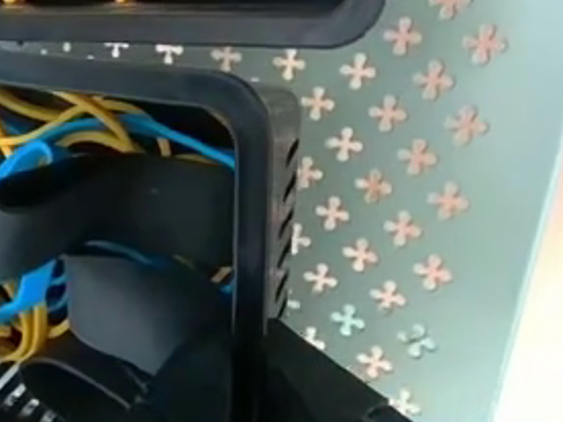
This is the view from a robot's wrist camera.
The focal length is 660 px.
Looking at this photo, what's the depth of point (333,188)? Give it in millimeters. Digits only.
153
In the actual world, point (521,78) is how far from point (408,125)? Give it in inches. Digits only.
0.9
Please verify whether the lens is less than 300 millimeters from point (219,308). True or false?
True.
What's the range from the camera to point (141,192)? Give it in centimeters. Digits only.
13.4
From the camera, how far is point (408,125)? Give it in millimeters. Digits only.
145
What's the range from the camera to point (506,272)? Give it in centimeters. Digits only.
14.3
